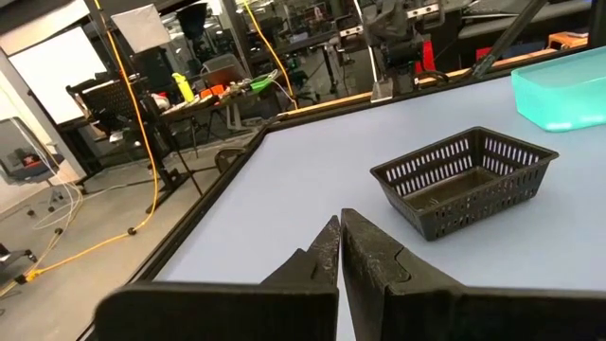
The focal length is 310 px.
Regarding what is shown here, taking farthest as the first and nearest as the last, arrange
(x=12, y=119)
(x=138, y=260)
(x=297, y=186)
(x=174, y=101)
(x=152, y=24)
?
(x=12, y=119)
(x=152, y=24)
(x=174, y=101)
(x=138, y=260)
(x=297, y=186)

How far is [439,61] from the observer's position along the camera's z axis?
1020 mm

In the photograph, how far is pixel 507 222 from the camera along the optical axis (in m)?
0.308

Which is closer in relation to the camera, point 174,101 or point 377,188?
point 377,188

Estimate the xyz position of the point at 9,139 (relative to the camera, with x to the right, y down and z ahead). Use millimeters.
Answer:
(-3833, -441, 3931)

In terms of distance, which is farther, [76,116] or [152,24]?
[76,116]

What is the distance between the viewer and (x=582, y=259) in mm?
250

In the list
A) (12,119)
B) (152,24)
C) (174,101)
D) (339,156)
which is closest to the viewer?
(339,156)

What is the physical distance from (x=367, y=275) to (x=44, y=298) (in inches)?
119.37

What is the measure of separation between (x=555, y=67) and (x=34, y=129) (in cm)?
563.0

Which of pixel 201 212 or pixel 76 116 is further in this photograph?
pixel 76 116

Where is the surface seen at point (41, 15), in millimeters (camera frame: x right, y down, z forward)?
(-3211, -1918, 3686)

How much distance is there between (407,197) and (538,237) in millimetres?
140

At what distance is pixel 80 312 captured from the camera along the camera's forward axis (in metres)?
1.943

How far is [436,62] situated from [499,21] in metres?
0.204

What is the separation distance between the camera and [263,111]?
3251 mm

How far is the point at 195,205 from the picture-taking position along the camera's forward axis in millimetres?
542

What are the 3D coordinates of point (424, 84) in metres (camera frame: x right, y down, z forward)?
(0.288, -0.215, 0.739)

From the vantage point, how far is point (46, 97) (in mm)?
4180

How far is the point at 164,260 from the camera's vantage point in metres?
0.436

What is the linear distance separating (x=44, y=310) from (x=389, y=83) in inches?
105.27

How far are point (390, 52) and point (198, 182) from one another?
298.3 centimetres

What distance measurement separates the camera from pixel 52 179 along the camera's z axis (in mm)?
4466
